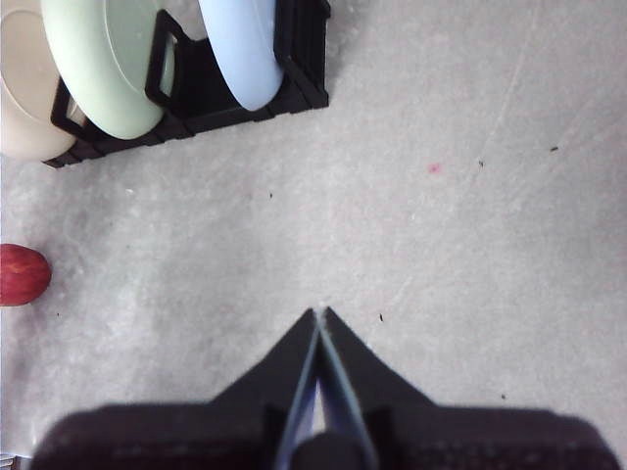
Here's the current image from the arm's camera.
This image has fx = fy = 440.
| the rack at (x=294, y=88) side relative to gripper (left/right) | left |
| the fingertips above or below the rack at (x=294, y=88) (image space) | below |
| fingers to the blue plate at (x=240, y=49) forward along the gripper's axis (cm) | 24 |
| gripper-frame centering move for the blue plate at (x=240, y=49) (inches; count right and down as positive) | (-2, -3) |
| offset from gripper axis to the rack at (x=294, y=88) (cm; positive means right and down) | (-2, -5) |
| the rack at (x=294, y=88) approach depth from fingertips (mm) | 318 |
